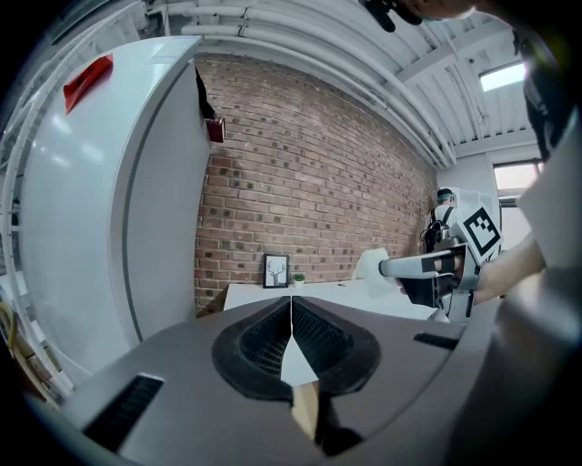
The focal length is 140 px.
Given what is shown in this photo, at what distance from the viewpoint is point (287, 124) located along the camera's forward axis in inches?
31.78

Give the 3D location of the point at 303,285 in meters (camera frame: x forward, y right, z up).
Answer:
(0.867, 0.084, -0.351)

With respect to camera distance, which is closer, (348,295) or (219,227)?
(219,227)

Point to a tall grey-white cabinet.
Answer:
(101,182)

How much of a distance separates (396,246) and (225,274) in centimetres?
160.8

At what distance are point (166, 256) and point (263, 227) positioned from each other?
52.0cm

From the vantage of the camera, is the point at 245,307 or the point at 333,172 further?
the point at 333,172

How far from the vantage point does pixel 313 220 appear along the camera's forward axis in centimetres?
90.3

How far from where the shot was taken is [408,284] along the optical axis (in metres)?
0.165

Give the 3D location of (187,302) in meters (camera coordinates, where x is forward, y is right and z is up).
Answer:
(0.505, -0.471, -0.325)

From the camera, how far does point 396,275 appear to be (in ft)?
0.514

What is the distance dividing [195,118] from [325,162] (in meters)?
0.827

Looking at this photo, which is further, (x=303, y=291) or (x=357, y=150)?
(x=357, y=150)

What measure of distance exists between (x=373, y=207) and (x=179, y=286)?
1.407 m

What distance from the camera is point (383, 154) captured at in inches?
45.42

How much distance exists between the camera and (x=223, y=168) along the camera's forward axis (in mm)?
696

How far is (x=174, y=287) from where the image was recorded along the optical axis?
374mm

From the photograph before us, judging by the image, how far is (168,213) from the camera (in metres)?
0.323
